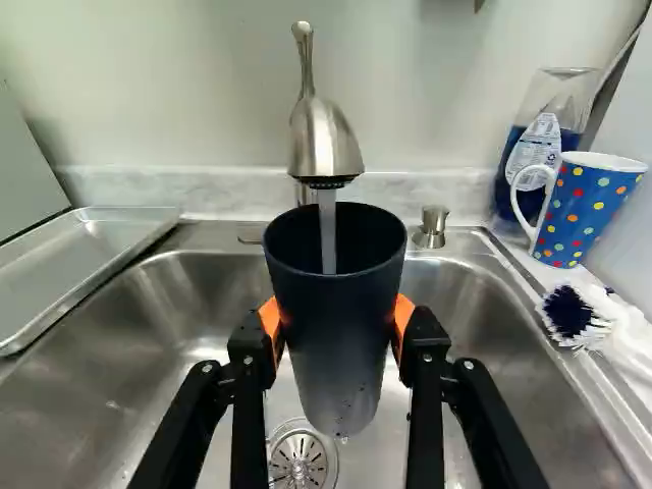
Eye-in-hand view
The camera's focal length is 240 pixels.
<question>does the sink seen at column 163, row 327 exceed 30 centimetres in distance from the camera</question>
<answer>yes</answer>
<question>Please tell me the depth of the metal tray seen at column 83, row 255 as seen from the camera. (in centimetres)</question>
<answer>38.6</answer>
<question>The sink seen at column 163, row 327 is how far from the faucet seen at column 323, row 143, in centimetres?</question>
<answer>42.3</answer>
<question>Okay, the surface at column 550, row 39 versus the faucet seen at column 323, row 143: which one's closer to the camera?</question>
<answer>faucet seen at column 323, row 143</answer>
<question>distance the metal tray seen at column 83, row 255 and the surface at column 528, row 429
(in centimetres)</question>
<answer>65.0</answer>
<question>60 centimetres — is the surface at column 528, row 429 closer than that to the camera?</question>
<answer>yes</answer>
